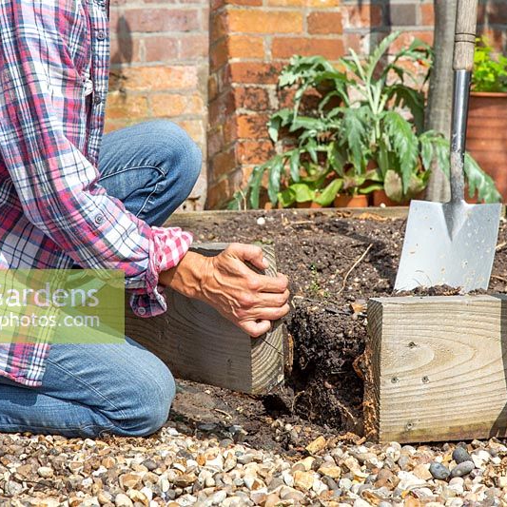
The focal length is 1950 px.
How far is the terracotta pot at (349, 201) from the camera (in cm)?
535.9
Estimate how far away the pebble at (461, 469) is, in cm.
345.8
